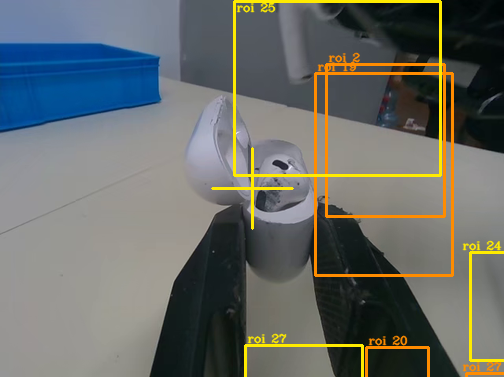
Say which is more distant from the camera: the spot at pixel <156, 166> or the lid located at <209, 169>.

the spot at pixel <156, 166>

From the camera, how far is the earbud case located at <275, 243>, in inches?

3.1 inches

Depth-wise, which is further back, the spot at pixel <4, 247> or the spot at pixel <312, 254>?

the spot at pixel <4, 247>

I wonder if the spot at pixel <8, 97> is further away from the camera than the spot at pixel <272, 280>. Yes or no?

yes

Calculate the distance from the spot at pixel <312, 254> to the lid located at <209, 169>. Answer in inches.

1.4 inches

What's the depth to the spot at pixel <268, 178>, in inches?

3.1 inches

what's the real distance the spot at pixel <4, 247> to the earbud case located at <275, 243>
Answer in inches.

9.0 inches

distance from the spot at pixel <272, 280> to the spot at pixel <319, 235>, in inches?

0.9 inches

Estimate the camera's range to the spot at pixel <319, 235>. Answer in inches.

3.0 inches

